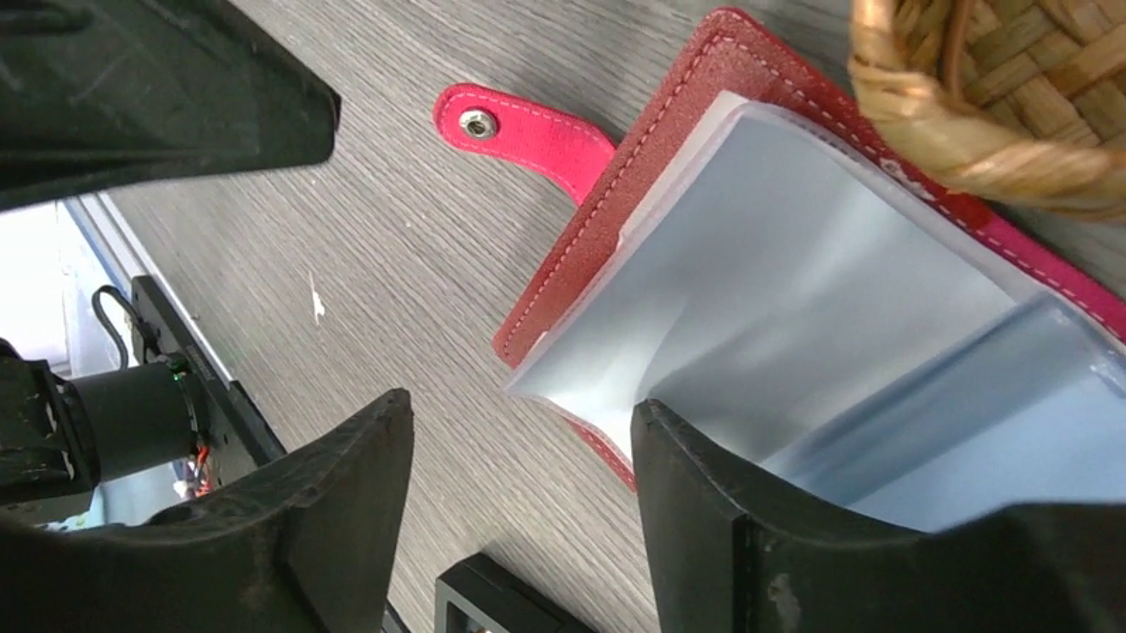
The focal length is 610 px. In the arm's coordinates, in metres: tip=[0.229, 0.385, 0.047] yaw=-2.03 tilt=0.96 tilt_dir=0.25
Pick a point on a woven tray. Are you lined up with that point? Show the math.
Woven tray: pixel (988, 76)
Where the gripper would land if lowered straight down: (598, 383)
Gap right in the picture ≈ 0.082 m
Gap up in the picture ≈ 0.069 m
Picture right, in the arm's axes = (cos(yaw), sin(yaw)) = (cos(-2.03), sin(-2.03)) = (-0.443, -0.896)
Picture up, in the arm's axes = (-sin(yaw), cos(yaw)) = (0.896, -0.443)
Move = gap right * picture right + gap up * picture up = 0.082 * (-0.443, -0.896) + 0.069 * (0.896, -0.443) = (0.025, -0.104) m
Goal = tip + move = (0.229, 0.385) + (0.025, -0.104) = (0.254, 0.281) m
Distance to move = sqrt(0.025^2 + (-0.104)^2) = 0.107 m
Lined up (within 0.02 m)? 0.107 >= 0.02, so no
